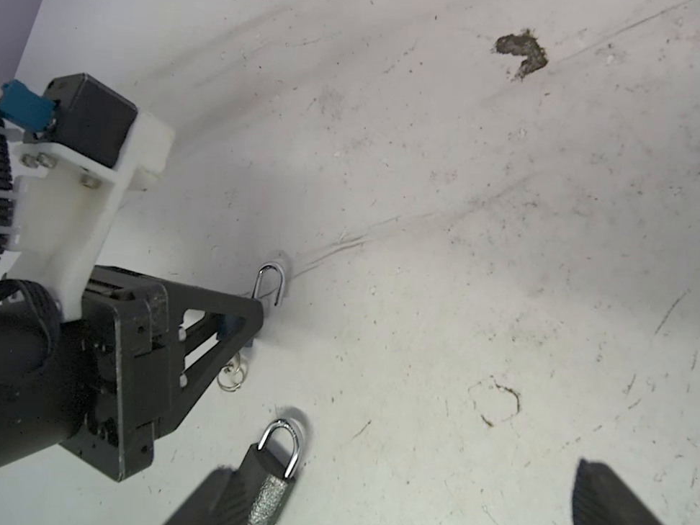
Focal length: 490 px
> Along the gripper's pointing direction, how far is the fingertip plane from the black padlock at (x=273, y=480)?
0.108 m.
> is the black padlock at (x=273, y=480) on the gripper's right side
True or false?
False.
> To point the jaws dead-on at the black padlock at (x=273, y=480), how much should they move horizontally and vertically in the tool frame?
Left by 0.066 m, down by 0.145 m.
